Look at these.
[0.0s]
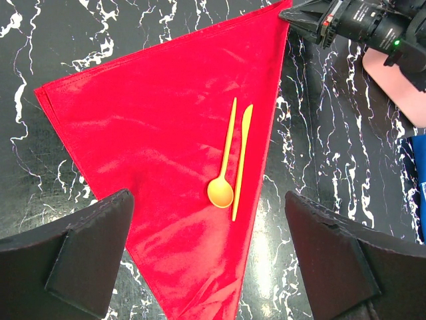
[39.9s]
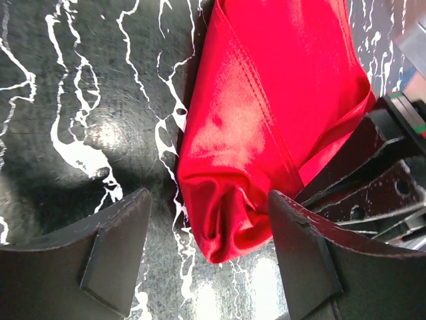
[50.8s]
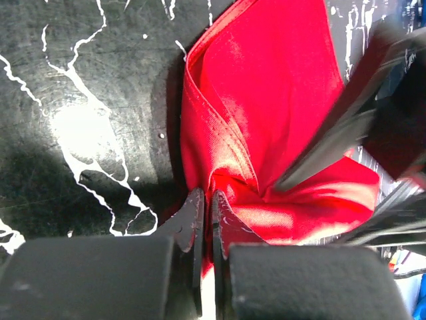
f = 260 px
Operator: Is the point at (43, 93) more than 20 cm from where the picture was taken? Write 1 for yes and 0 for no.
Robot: 0
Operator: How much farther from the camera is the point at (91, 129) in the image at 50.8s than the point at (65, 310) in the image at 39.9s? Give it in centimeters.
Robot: 5.0 cm
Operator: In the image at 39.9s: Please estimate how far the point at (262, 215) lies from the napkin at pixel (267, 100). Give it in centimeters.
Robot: 8.9 cm
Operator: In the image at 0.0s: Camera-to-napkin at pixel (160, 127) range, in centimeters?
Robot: 36.6 cm
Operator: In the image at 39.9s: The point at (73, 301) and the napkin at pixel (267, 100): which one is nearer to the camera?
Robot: The point at (73, 301)
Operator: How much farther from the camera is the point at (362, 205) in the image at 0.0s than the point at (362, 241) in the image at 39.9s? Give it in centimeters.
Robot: 41.3 cm
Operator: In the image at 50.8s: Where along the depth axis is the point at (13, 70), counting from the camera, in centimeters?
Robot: 9.6 cm
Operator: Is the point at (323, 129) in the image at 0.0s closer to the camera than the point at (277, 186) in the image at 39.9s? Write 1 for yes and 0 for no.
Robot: 0
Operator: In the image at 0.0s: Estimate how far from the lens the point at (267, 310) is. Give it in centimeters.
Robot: 39.0 cm
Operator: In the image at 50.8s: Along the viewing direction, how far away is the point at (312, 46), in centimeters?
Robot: 21.5 cm
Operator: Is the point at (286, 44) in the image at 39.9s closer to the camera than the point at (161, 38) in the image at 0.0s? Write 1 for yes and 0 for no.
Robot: 1
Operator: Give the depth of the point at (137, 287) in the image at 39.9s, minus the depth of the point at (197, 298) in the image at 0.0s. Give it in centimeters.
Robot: -18.7 cm
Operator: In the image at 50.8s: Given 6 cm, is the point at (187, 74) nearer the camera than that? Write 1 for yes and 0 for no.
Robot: 0
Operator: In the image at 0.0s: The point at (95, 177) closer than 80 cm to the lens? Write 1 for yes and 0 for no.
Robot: 1
